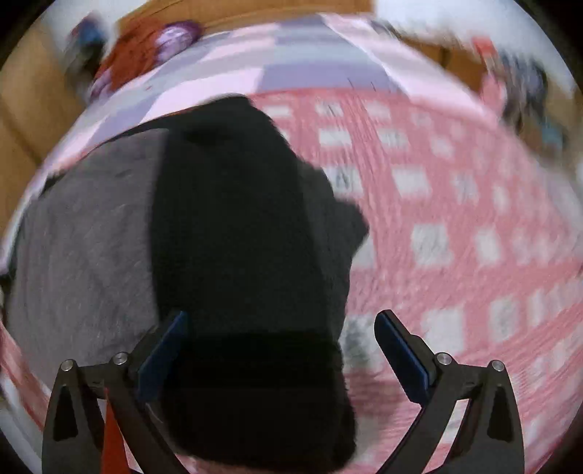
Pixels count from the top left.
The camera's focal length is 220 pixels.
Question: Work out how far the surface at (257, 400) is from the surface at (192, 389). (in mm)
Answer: approx. 33 mm

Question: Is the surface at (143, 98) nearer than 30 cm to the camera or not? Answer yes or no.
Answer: no

